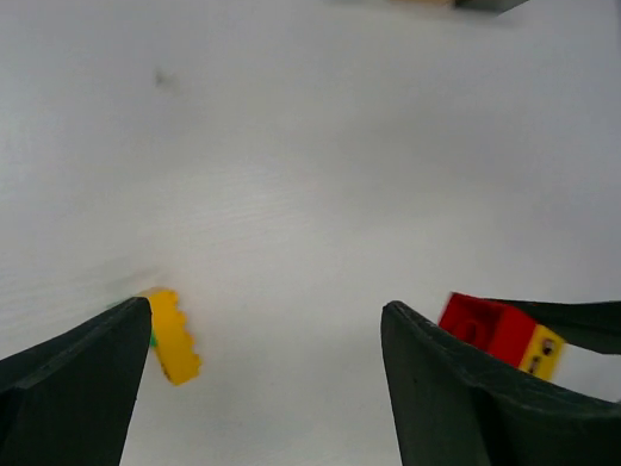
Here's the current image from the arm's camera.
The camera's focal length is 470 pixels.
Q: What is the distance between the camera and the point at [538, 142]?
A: 54.7 cm
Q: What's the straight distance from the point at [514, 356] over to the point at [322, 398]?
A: 23.9 cm
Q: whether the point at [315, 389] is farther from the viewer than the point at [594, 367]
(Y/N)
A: N
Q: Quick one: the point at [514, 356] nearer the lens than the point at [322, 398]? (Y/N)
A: Y
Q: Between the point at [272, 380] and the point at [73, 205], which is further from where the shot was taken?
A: the point at [272, 380]
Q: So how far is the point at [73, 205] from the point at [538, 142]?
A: 49.0 cm
